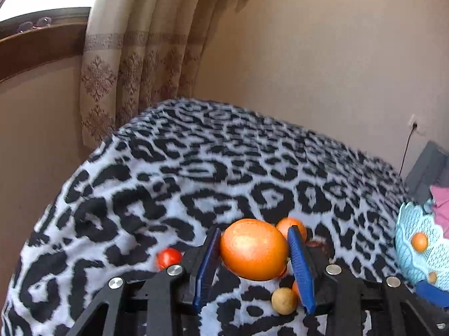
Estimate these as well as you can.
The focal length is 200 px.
required jaw opening for the large orange at 253,249: 3.9 cm
the small tan fruit at 284,299 distance from viewpoint: 16.8 cm
measured depth of the large orange at 253,249: 10.2 cm
depth to the red tomato at 168,257: 16.7 cm
